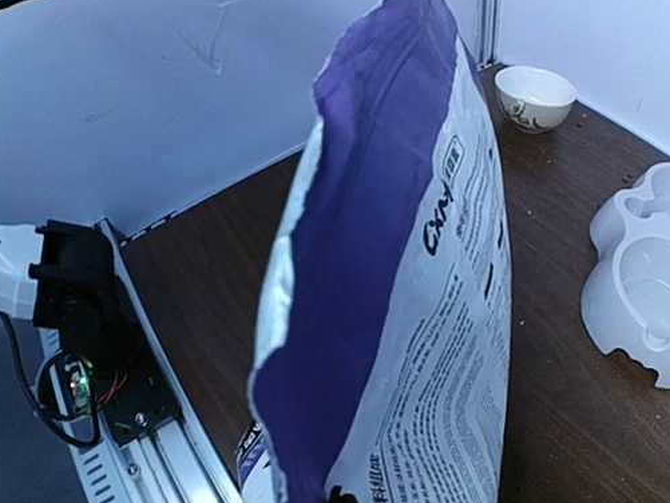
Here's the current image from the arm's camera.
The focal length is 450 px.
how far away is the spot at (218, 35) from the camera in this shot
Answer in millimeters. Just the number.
509
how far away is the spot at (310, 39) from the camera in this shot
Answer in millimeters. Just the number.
586
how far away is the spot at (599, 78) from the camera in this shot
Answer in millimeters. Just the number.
619
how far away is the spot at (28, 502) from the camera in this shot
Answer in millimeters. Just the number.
307
